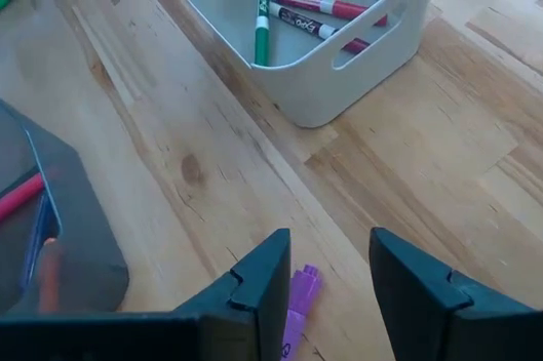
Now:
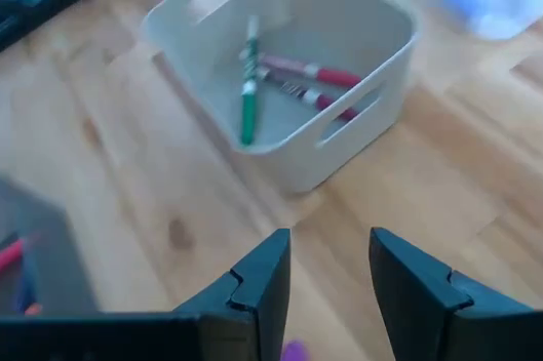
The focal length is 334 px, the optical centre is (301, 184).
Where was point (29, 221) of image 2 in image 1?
[45, 151]
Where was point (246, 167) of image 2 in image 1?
[259, 103]
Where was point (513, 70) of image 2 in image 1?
[541, 1]
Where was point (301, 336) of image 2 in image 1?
[312, 261]
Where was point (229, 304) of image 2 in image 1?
on the gripper
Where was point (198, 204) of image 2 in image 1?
[211, 140]
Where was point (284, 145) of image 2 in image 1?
[302, 63]
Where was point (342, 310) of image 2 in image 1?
[355, 237]
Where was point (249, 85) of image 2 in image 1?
[262, 20]
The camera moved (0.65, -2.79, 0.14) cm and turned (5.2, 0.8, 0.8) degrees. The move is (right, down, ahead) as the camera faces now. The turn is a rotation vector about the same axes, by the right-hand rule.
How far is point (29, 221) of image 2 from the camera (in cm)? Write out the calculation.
Same point in image 1: (45, 151)
Lens distortion: small
Without the rotation = (45, 151) rotated by (-5.2, -0.8, -0.8) degrees = (38, 185)
Shift in y = 185 - 221 = -36 px
Pixels from centre = 185 - 184 = 1 px
Depth = (focal length * move down - pixels from centre * move ahead) / shift = (334 * (-2.79) - 1 * 0.14) / (-36) = (-931.86 - 0.14) / (-36) = -932 / (-36) = 25.9 cm
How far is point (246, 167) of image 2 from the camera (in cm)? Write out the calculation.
Same point in image 1: (259, 103)
Lens distortion: small
Without the rotation = (259, 103) rotated by (-5.2, -0.8, -0.8) degrees = (254, 135)
Shift in y = 135 - 167 = -32 px
Pixels from centre = 135 - 184 = -49 px
Depth = (focal length * move down - pixels from centre * move ahead) / shift = (334 * (-2.79) - (-49) * 0.14) / (-32) = (-931.86 - (-6.86)) / (-32) = -925 / (-32) = 28.9 cm
